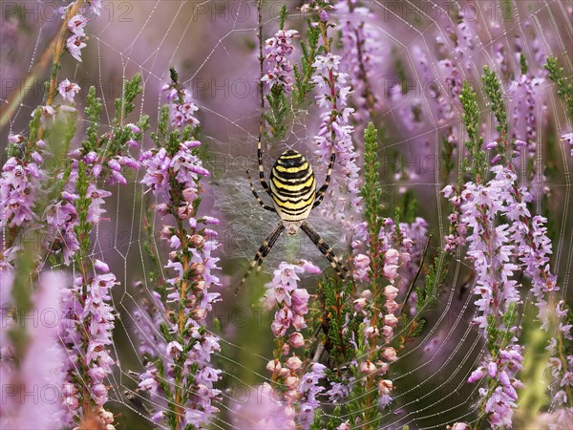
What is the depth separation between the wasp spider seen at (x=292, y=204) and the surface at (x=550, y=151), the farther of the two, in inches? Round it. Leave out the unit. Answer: 2
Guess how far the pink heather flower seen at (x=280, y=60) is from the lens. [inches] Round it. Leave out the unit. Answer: 8
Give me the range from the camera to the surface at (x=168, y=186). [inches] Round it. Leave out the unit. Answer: 7
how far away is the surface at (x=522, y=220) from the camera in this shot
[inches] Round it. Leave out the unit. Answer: 9
